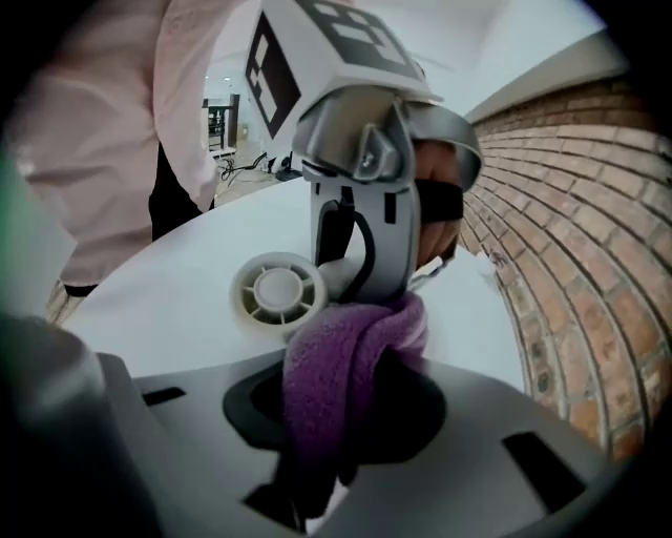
Prompt: From where this photo was taken, how far away is the spot @ [278, 295]?
Response: 10.7 cm.

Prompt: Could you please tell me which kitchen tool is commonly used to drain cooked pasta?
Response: A colander

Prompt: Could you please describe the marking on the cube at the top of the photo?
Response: Black and white square marker patterns

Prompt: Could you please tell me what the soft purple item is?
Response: A cloth or towel

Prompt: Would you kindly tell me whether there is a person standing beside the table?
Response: Yes, a person is standing beside the table.

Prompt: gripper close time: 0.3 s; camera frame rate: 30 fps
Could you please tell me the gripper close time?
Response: 0.3 s

